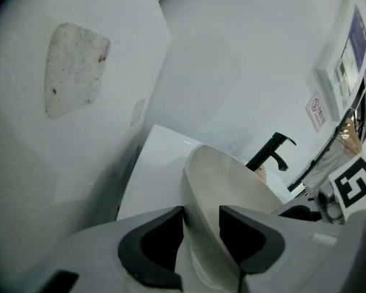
i need the depth for the pan wall @ (219,181)
Estimated at 8.8 inches.

Tell me the distance from the viewpoint to the surface at (185,126).
13.8 inches.

What is the Euclidean distance between the pan wall @ (219,181) and the surface at (185,126)?
roughly 8.1 inches

please estimate depth for the surface at (142,221)
It's roughly 2.5 inches from the lens.

Identify the one closer to the camera: the surface at (238,178) or the surface at (110,119).
It looks like the surface at (110,119) is nearer.

